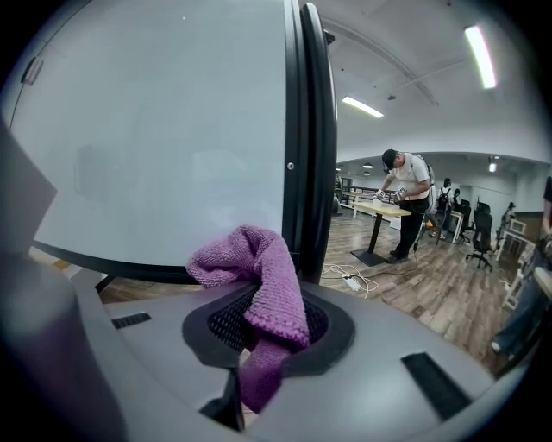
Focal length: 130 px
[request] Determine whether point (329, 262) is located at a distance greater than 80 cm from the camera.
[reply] Yes.
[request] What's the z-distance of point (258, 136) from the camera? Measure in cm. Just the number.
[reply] 7.7
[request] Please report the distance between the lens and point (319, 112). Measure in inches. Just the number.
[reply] 2.8
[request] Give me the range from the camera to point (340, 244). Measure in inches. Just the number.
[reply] 70.1
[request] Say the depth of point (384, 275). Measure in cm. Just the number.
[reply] 104.5
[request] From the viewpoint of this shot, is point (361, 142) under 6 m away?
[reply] Yes.
